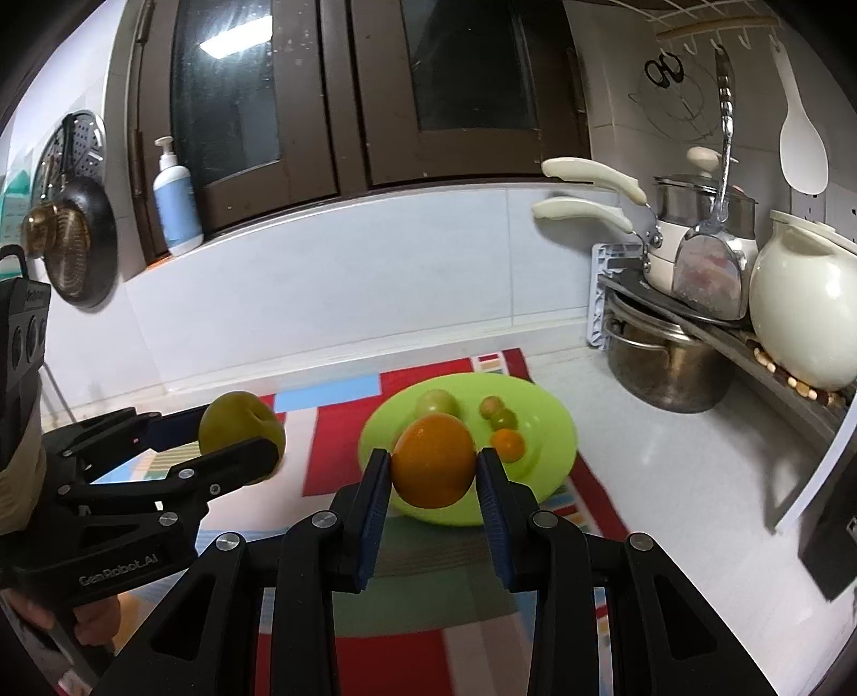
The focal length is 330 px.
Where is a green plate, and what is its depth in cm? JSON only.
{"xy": [549, 431], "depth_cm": 32.2}
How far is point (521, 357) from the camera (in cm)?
43.9
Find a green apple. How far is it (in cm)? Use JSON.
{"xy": [236, 416], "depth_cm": 13.7}
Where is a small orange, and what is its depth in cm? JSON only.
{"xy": [433, 469], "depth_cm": 10.7}
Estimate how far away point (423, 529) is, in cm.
25.7
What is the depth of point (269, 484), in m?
0.314
